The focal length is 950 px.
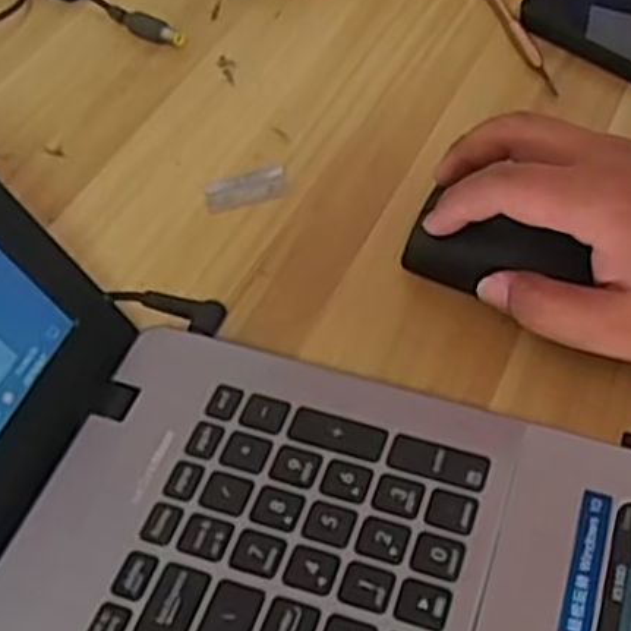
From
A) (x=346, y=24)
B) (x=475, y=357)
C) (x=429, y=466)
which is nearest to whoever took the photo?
(x=429, y=466)

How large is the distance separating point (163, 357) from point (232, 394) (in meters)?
0.033

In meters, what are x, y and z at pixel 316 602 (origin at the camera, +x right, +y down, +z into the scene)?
(0.002, 0.090, 0.320)

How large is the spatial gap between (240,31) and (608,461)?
32.3 centimetres

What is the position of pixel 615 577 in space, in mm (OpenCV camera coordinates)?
(98, 85, 312)

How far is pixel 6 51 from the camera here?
0.540m

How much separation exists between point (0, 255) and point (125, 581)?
11.9cm

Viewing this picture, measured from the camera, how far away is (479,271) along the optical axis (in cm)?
39.5

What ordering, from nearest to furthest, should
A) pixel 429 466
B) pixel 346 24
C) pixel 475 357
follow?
pixel 429 466 < pixel 475 357 < pixel 346 24

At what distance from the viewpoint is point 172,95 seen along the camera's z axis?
50.6 cm

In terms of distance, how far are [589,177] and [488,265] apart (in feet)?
0.207

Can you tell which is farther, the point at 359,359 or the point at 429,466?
the point at 359,359

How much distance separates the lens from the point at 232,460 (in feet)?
1.157

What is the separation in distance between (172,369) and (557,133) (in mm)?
176

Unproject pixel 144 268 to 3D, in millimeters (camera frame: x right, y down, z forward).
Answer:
(-75, -22, 435)

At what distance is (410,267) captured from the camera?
0.414 meters

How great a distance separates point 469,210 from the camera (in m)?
0.375

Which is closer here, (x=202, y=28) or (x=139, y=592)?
(x=139, y=592)

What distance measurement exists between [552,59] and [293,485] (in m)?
0.277

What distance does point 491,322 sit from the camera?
398 millimetres

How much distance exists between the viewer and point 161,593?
1.076 ft

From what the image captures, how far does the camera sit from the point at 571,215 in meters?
0.350

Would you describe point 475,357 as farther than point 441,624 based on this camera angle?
Yes
